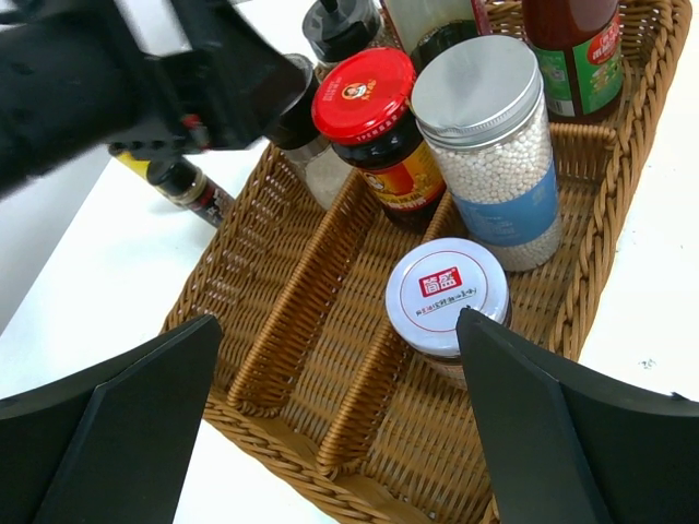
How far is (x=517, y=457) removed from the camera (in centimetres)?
9.7

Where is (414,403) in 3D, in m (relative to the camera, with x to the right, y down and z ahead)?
(0.044, 0.095, 0.296)

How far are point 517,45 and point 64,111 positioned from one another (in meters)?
0.200

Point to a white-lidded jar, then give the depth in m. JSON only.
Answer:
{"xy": [448, 297], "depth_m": 0.213}

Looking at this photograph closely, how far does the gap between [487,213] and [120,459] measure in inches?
8.18

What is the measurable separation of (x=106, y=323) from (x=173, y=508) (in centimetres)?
45.2

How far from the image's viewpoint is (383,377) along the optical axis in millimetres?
283

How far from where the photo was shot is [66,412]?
0.071 meters

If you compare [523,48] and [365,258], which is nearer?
[523,48]

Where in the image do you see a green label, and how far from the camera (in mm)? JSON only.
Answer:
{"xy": [595, 84], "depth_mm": 285}

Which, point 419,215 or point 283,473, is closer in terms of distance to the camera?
point 283,473

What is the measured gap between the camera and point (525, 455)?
3.63 inches

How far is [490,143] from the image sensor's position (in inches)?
7.52

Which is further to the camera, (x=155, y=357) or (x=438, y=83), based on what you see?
(x=438, y=83)

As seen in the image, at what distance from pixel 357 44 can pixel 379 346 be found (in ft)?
0.788

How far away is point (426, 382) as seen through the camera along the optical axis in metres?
0.296

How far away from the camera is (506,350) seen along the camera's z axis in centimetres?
10.3

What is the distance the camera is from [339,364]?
33.2 centimetres

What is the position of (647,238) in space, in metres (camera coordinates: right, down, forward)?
(0.195, -0.018, 0.280)
